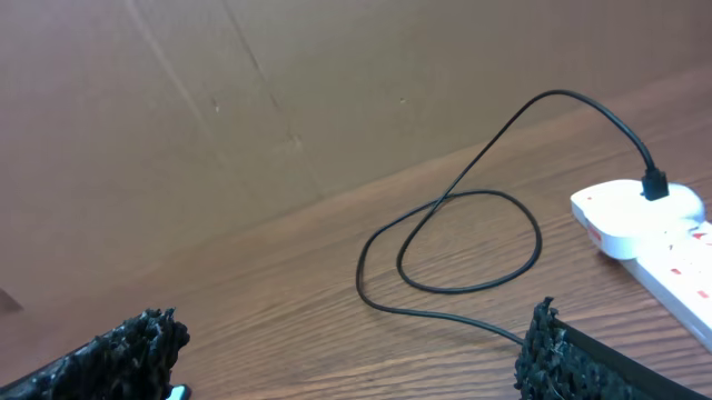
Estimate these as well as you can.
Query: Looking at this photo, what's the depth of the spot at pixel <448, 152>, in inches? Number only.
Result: 24.3
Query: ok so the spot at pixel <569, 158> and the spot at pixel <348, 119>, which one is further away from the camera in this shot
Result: spot at pixel <348, 119>
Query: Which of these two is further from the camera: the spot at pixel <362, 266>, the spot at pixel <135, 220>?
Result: spot at pixel <135, 220>
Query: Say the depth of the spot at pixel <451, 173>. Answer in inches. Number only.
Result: 21.6
